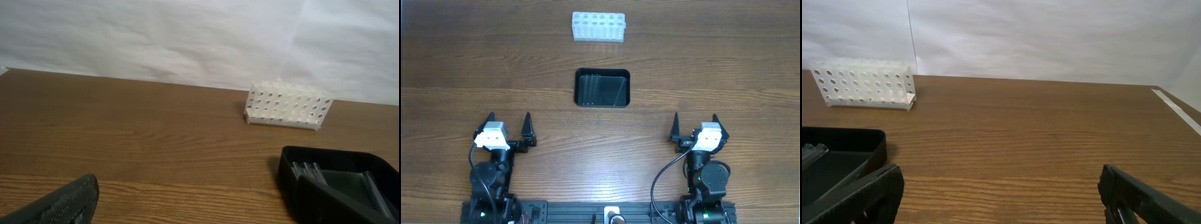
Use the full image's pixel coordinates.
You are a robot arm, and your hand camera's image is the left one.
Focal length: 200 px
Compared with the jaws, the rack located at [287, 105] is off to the right.
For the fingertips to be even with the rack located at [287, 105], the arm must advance 35.5cm.
